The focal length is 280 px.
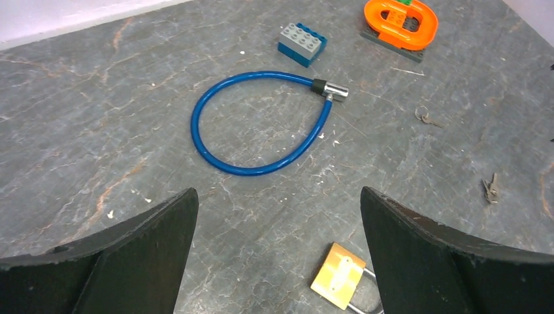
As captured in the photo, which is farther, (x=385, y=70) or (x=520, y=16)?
(x=520, y=16)

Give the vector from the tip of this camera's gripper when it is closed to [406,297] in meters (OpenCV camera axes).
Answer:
(0.044, 0.028, -0.055)

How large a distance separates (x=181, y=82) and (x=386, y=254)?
425mm

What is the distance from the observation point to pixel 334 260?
1.182 ft

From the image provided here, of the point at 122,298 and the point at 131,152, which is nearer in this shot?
the point at 122,298

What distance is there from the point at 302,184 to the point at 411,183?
0.572 ft

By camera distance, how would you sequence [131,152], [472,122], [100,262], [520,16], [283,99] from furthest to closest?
[520,16], [472,122], [283,99], [131,152], [100,262]

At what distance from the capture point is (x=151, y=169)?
0.390 m

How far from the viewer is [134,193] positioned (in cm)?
37.5

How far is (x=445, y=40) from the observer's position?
57.7 cm

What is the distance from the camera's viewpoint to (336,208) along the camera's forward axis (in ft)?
1.330

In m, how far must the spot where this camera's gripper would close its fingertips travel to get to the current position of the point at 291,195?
0.257

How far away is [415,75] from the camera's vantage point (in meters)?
0.527

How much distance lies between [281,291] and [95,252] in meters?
0.321

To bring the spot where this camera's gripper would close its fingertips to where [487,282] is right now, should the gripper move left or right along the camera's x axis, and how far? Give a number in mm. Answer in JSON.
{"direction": "right", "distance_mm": 44}

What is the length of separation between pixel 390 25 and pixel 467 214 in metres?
0.359

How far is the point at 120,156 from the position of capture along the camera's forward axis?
0.391 metres

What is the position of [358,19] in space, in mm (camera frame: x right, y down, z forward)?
(154, -276, 564)

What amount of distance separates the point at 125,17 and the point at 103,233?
526 millimetres

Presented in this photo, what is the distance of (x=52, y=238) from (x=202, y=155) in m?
0.204

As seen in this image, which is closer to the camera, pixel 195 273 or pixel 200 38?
pixel 195 273

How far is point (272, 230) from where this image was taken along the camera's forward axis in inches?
15.01

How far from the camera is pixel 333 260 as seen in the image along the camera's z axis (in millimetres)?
361

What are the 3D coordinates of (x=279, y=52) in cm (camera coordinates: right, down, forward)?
(-0.4, -18.8, 50.3)

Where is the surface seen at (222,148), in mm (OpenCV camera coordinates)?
(-87, -14, 417)

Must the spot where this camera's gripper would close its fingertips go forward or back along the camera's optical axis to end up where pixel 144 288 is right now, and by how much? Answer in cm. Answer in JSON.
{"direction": "back", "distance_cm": 5.8}

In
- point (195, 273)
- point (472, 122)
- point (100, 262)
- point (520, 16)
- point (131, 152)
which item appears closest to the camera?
point (100, 262)
